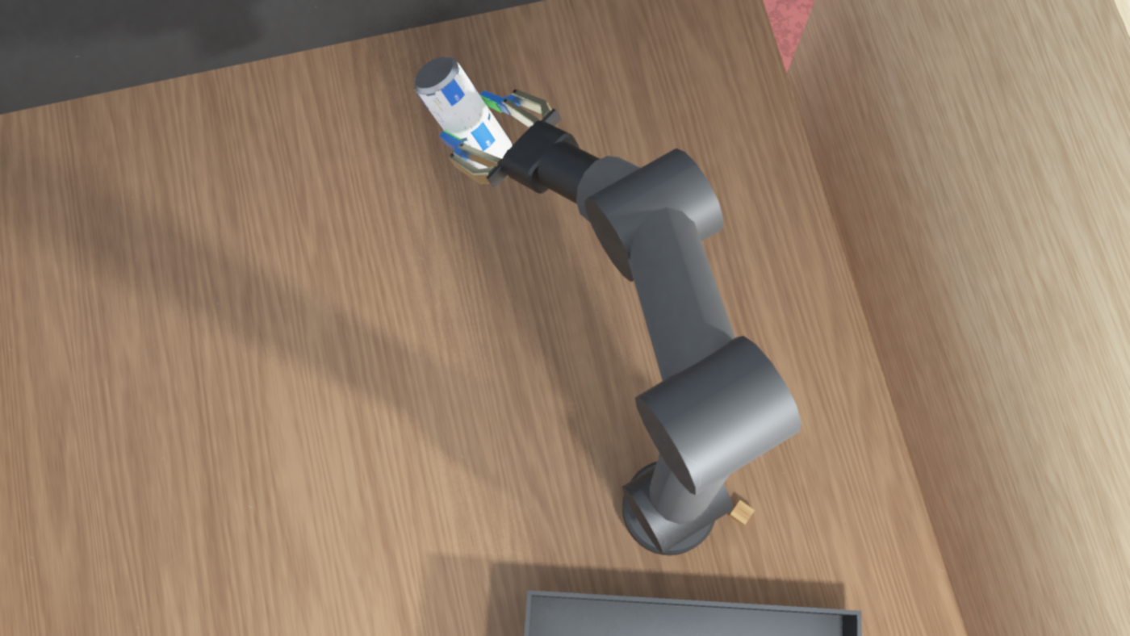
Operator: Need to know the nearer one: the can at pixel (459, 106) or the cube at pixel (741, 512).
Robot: The can.
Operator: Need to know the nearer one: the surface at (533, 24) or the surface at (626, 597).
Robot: The surface at (626, 597).
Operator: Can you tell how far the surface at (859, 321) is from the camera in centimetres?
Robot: 142 cm.
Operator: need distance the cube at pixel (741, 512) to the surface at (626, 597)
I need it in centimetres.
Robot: 18 cm.
